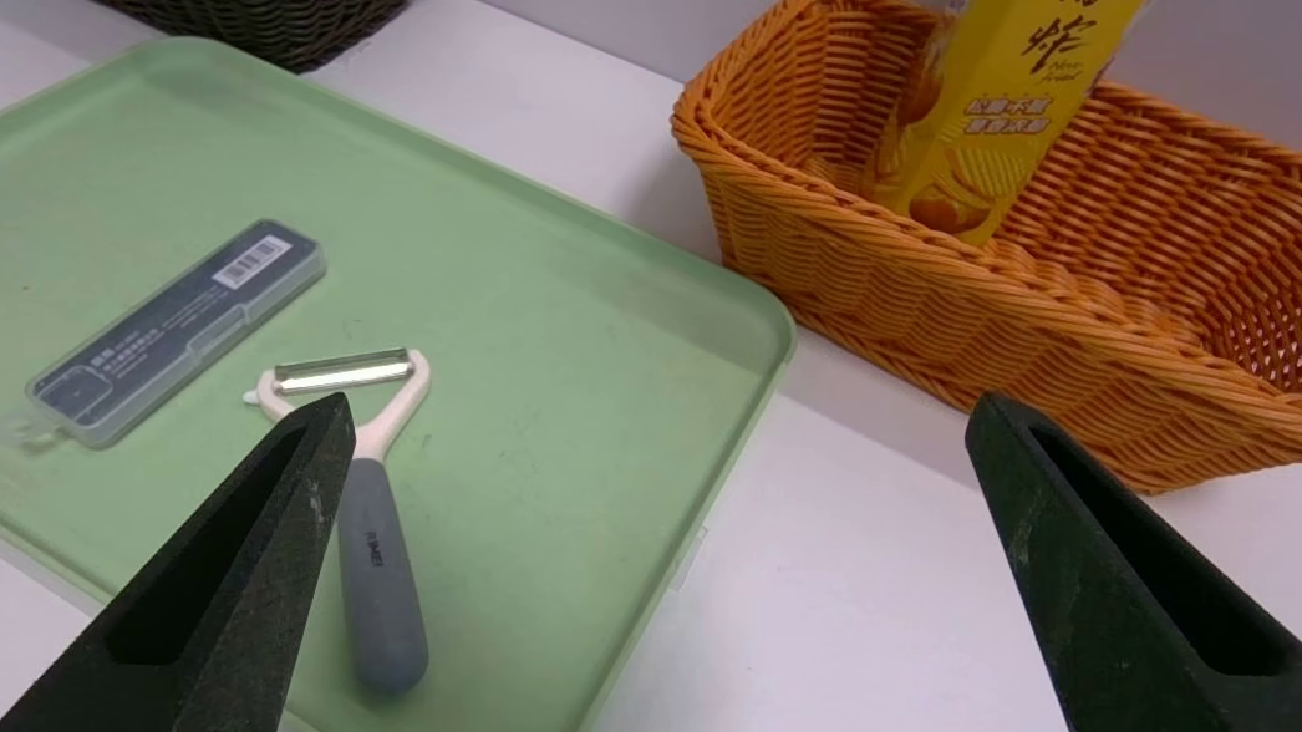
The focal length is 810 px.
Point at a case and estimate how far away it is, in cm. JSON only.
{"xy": [184, 330], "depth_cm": 31.0}
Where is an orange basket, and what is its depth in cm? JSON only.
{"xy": [906, 299], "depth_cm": 32.5}
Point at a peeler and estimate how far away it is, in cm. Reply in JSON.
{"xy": [376, 548], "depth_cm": 25.8}
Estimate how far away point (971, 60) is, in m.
0.304
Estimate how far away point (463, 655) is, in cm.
26.4
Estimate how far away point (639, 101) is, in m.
0.485
